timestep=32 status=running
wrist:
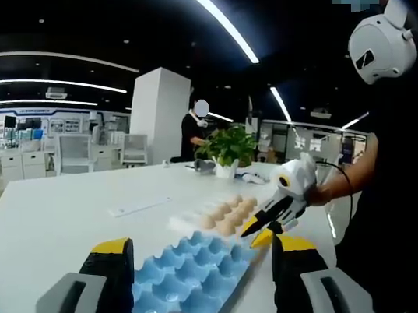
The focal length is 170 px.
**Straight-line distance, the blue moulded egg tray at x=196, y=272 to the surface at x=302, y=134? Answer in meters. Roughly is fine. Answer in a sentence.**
I'd say 6.2 m.

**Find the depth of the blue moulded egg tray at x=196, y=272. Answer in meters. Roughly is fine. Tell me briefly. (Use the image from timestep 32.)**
Depth: 0.2 m.

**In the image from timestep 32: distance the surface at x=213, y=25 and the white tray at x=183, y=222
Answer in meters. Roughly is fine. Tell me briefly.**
Around 2.9 m.

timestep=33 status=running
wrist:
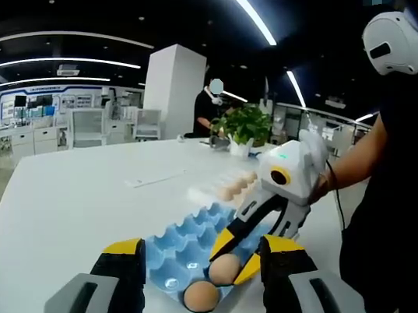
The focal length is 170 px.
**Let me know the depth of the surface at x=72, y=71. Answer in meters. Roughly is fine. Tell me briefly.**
Depth: 3.9 m.

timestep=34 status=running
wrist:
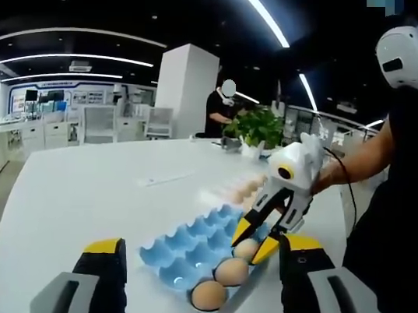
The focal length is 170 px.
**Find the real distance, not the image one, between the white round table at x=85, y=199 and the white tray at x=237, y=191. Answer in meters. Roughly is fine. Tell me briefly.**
Looks like 0.4 m.

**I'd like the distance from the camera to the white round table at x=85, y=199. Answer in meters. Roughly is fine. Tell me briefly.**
Approximately 0.3 m.

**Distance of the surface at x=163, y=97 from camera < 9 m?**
Yes.

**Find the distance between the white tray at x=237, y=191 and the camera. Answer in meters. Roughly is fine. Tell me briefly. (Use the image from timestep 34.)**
About 0.4 m from the camera.

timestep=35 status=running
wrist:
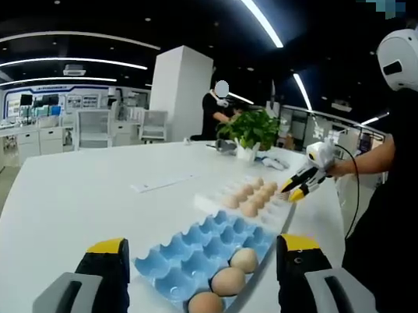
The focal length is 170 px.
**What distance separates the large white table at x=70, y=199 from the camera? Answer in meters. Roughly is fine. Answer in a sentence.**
I'd say 0.3 m.

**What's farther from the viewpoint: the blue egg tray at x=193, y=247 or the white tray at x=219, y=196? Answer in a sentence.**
The white tray is deeper.

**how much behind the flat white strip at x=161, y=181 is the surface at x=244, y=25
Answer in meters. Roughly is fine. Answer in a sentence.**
I'd say 1.9 m.

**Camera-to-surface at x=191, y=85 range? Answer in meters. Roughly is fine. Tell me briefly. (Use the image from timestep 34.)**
Maybe 3.3 m.

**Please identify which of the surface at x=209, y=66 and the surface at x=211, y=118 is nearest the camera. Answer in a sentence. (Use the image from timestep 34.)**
Pretty sure it's the surface at x=211, y=118.

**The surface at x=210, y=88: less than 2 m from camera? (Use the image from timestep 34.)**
No.

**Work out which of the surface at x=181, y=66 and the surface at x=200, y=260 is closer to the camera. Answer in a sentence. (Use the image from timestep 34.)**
The surface at x=200, y=260 is in front.

